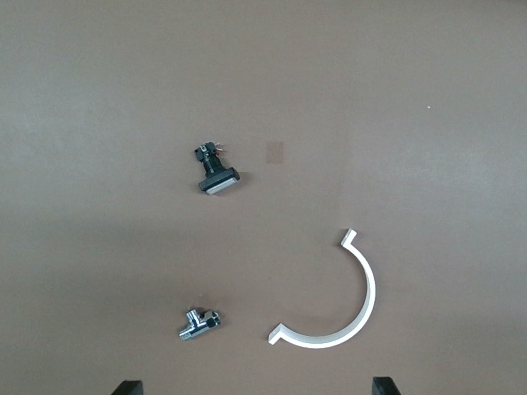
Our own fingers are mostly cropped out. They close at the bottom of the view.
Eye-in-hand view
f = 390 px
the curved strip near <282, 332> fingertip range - 0.382 m.
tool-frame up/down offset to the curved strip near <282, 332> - Down: 0.097 m.
